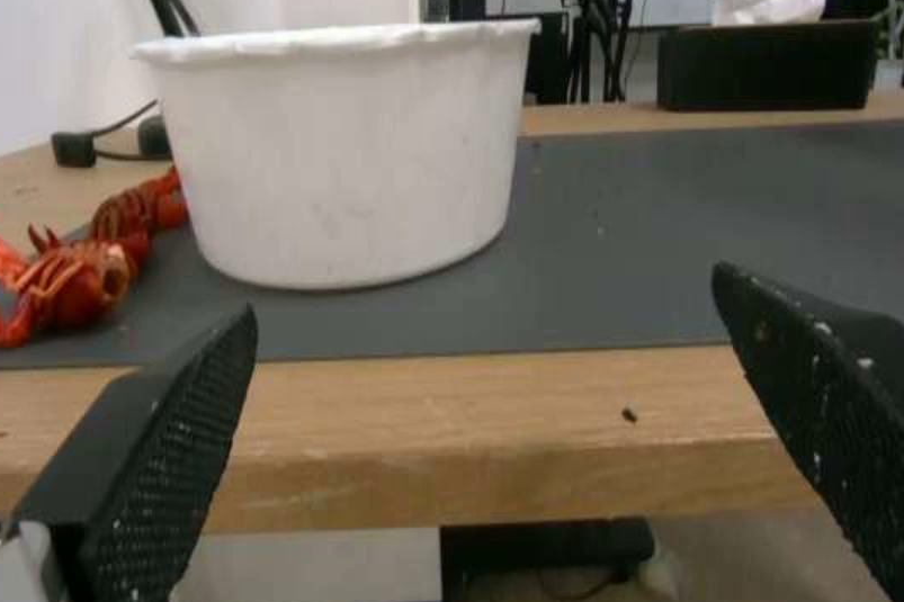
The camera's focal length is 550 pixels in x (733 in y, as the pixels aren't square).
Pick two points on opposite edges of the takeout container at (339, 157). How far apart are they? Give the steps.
True size: about 17.1 cm
Opposite edges: (178, 167), (515, 148)
Size in pixels = sqrt((515 - 178)^2 + (167 - 148)^2) = 338 px
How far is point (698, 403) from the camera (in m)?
0.18
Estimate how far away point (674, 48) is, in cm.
67.2
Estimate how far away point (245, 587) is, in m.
1.06
